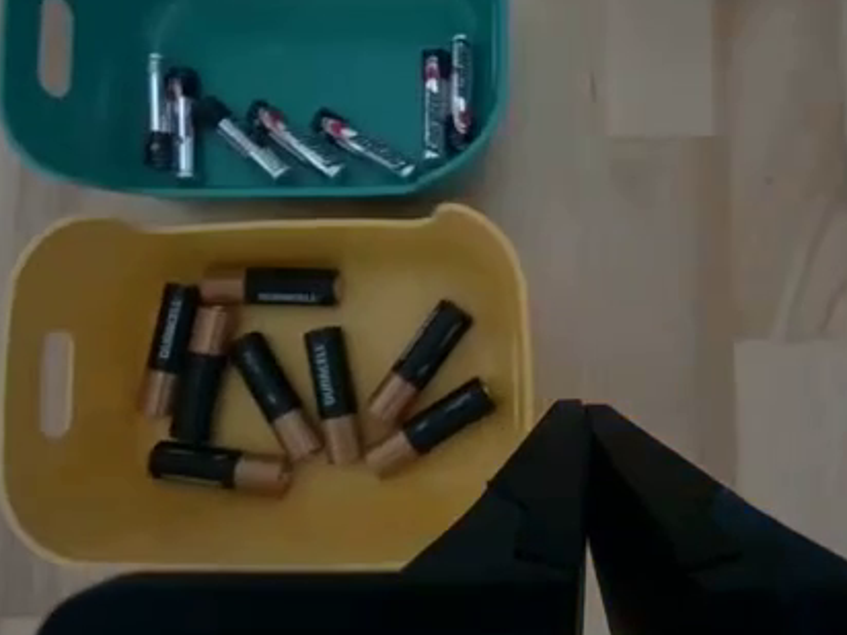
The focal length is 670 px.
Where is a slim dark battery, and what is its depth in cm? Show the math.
Location: (260, 286)
Edges: (200, 286), (340, 286)
Span in pixels = 340 − 200 = 140 px
Actual span ≈ 5.1 cm
Depth = focal length × actual span / span in pixels = 670 × 5.1 / 140 = 24.4 cm
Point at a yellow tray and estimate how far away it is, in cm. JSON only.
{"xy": [91, 512], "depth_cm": 20.6}
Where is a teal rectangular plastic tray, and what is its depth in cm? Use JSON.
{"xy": [301, 19], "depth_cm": 25.8}
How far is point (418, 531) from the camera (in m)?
0.228
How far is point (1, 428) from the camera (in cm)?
19.1
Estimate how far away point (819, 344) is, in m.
0.245
